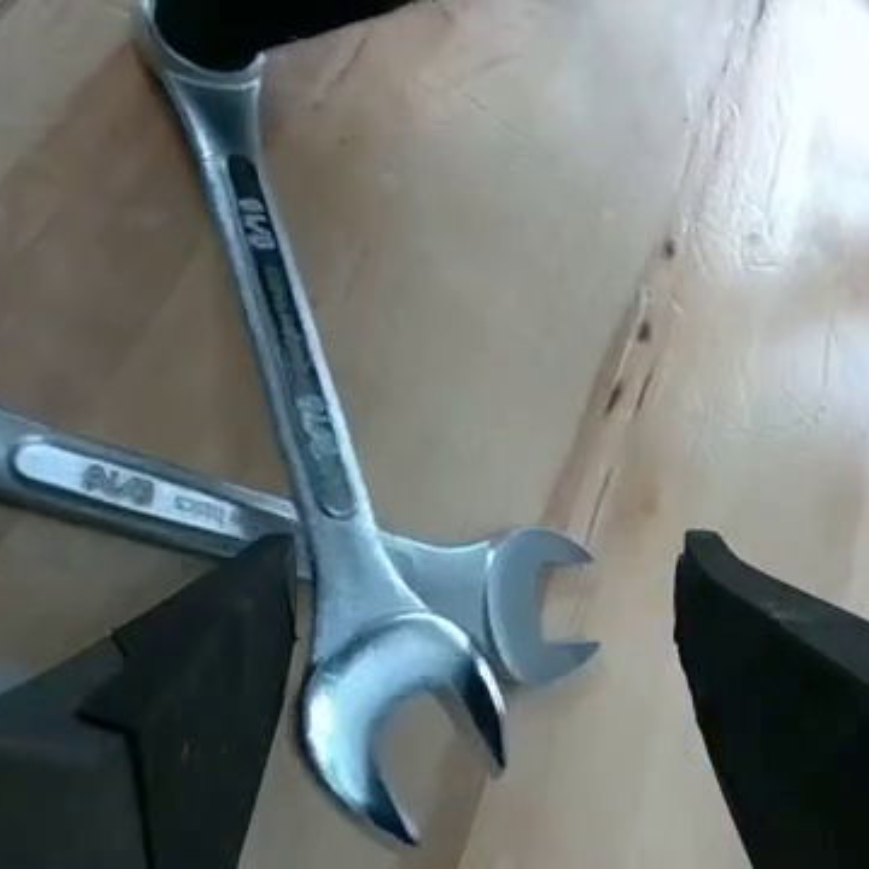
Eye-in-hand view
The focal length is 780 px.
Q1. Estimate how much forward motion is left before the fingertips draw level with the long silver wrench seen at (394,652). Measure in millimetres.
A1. 12 mm.

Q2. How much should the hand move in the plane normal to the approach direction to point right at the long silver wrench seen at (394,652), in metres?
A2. Left 0.014 m; down 0.021 m.

